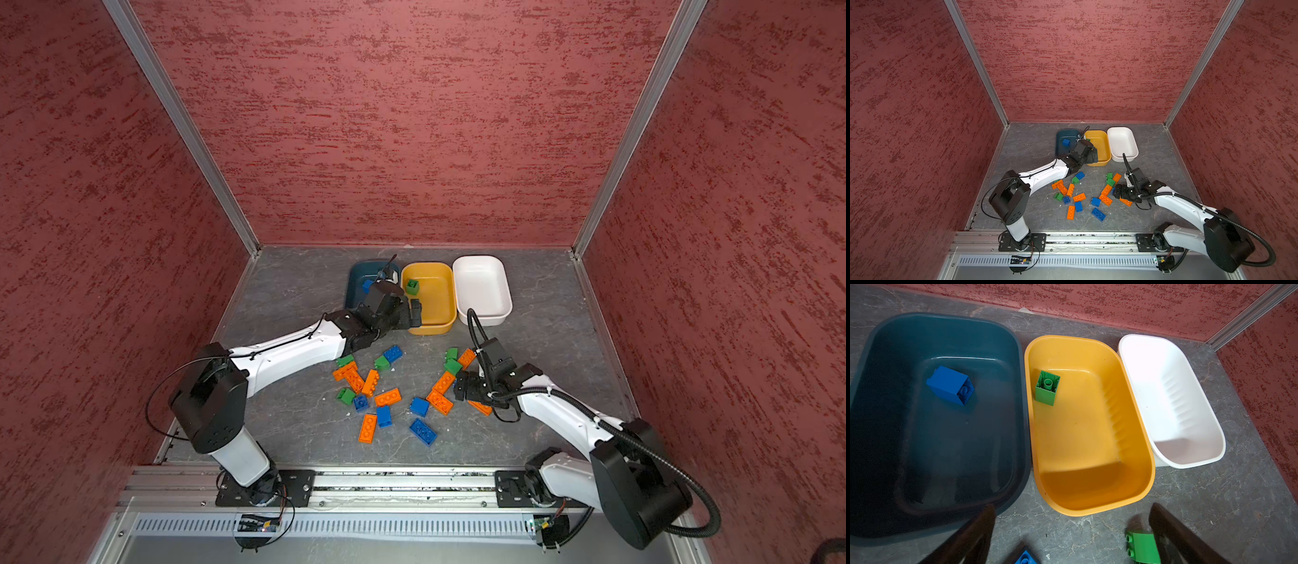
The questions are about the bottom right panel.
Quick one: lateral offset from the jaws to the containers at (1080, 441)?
It comes to 0.7 inches to the right.

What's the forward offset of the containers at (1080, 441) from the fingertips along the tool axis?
6.4 inches.

